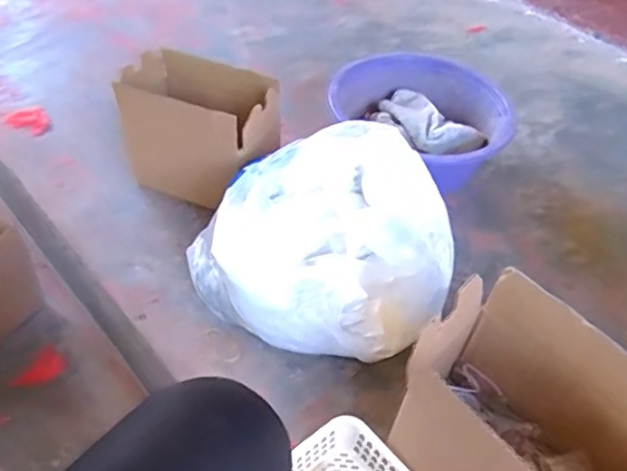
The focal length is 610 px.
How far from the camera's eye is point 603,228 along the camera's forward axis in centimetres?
94.3

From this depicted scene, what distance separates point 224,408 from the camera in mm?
418

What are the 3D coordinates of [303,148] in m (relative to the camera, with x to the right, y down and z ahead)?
(-0.013, -0.111, 0.777)

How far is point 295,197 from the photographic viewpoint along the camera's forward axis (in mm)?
776

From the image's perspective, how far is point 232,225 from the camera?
0.73 meters

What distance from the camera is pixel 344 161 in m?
0.78

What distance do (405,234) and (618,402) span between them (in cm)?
29.3

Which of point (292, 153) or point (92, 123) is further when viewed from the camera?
point (92, 123)

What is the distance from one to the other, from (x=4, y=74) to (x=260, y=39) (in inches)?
19.49

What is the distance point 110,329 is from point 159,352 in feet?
0.28

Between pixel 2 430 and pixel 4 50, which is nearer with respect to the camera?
pixel 2 430

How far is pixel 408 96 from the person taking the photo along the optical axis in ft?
3.44

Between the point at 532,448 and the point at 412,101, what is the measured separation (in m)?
0.61

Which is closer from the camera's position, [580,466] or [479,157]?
[580,466]

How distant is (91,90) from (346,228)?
639 millimetres

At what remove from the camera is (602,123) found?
3.756 ft

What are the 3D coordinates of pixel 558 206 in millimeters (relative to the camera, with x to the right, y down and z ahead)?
(393, -47, 974)

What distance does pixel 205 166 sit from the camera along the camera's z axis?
85.7 centimetres

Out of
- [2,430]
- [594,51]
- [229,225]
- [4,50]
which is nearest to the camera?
[229,225]

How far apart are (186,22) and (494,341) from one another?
0.98 meters

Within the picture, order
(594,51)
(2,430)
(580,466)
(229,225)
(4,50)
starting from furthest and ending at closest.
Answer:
(594,51)
(4,50)
(2,430)
(229,225)
(580,466)

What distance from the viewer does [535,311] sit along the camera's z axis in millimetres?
577

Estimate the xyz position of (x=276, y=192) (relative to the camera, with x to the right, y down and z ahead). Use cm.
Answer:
(-4.7, -5.5, 77.5)
